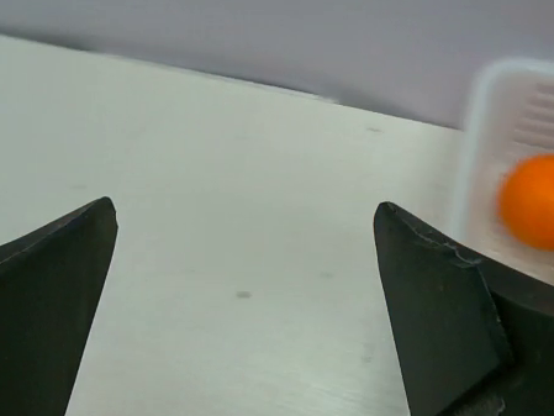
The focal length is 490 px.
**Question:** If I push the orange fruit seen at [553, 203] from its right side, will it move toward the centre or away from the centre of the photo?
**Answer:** toward the centre

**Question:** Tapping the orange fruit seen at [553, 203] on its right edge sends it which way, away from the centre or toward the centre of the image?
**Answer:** toward the centre

